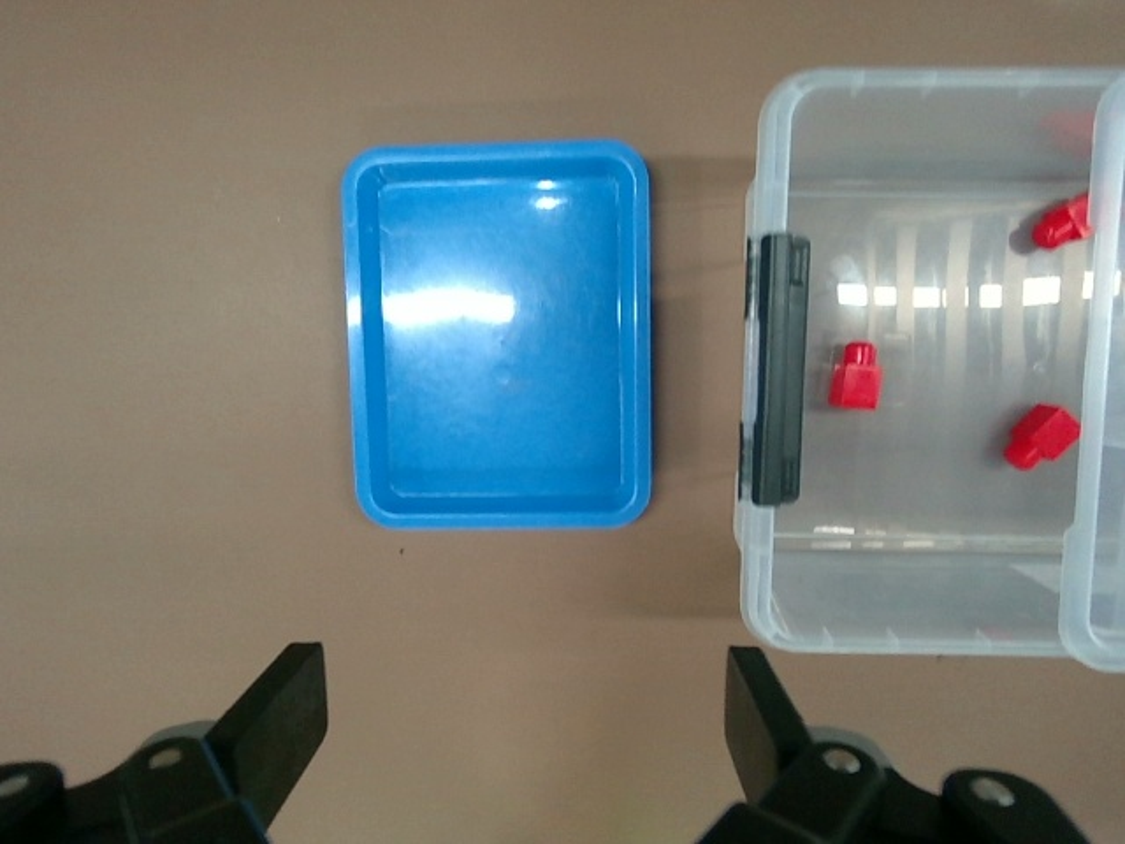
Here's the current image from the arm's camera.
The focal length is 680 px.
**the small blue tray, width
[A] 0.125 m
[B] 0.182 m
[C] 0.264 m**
C

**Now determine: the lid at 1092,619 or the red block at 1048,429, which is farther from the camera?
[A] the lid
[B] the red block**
B

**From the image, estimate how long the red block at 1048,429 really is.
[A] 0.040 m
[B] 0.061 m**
B

